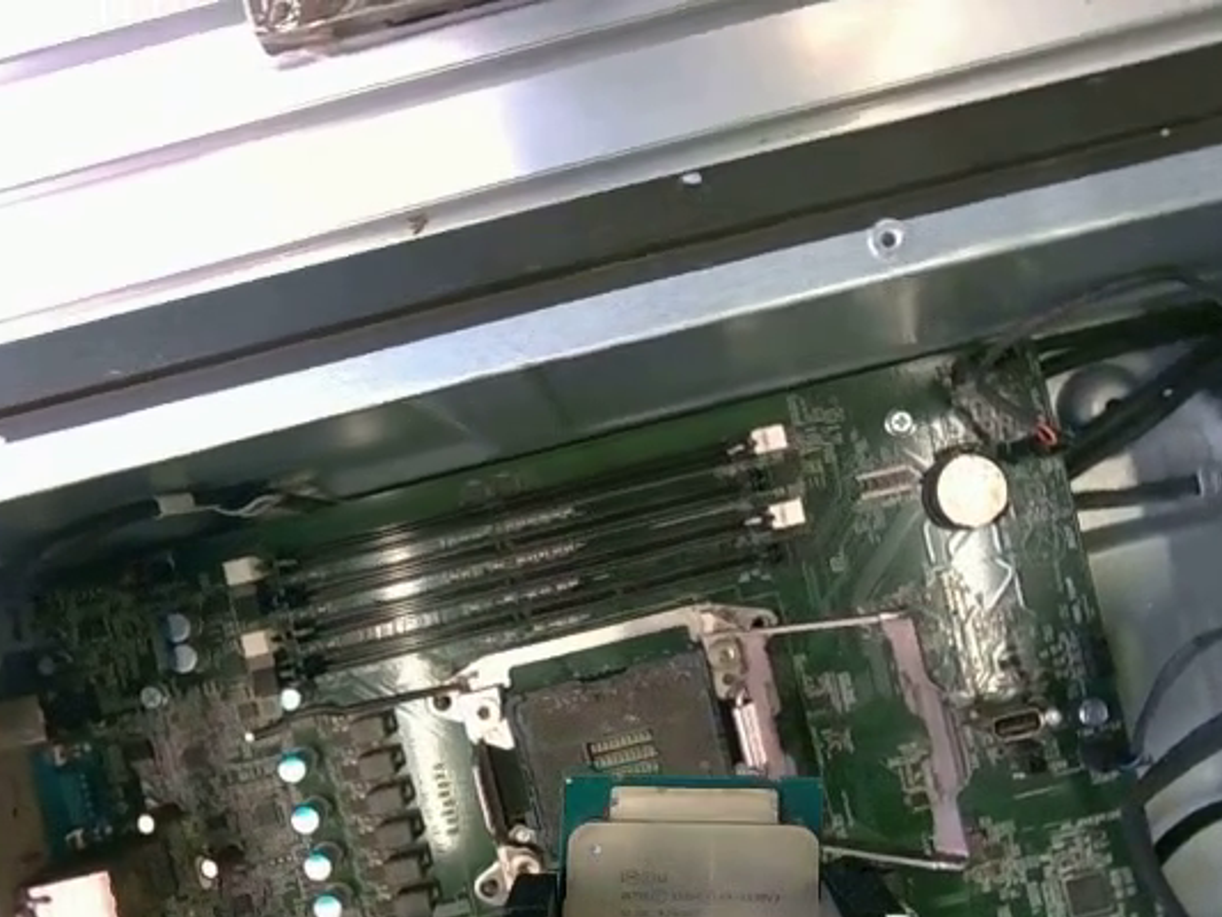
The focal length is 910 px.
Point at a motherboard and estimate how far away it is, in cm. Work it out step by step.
Pixel: (315, 720)
Opposite edges: (46, 840), (1107, 665)
Size in the image = √((1107 − 46)² + (840 − 665)²) = 1075 px
True size ≈ 30.6 cm
Distance from the camera = focal length × true size ÷ size in the image = 910 × 30.6 ÷ 1075 = 25.9 cm
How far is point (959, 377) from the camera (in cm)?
26.2
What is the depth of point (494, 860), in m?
0.265
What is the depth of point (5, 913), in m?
0.234
